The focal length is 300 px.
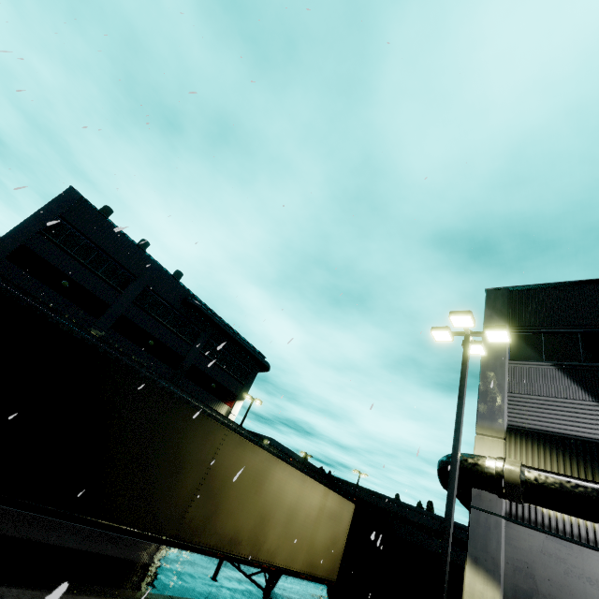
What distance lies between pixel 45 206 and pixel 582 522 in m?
33.0

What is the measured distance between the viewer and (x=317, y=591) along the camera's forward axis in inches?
594

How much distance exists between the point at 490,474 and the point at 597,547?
2.92m

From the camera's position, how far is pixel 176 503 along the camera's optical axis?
6852 mm

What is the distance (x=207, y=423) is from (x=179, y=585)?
5032 millimetres

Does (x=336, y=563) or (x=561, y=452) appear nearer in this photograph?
(x=561, y=452)

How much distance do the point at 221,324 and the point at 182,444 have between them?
2468 centimetres

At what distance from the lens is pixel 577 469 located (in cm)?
964

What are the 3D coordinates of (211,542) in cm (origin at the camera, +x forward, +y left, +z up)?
(742, 217, -602)

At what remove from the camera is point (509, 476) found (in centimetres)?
916

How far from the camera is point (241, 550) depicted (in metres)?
8.03

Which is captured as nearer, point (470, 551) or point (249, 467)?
point (249, 467)

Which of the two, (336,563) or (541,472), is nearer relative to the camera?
(541,472)

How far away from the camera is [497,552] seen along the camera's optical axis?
30.5 feet

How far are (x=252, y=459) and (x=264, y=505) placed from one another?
59.4 inches

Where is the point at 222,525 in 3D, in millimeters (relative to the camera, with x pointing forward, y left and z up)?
(7664, 1976, -5784)

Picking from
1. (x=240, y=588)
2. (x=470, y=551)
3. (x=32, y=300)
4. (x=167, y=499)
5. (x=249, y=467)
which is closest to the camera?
(x=32, y=300)

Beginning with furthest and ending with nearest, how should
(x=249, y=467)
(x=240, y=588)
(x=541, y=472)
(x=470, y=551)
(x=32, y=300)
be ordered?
(x=240, y=588)
(x=470, y=551)
(x=541, y=472)
(x=249, y=467)
(x=32, y=300)

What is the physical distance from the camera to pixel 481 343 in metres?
10.9

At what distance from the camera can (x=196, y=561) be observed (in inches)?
429

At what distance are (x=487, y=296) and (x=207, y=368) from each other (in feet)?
84.7

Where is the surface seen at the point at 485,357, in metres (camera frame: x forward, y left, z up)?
(13.31, -8.26, -2.60)

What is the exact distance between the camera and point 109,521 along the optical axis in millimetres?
5852
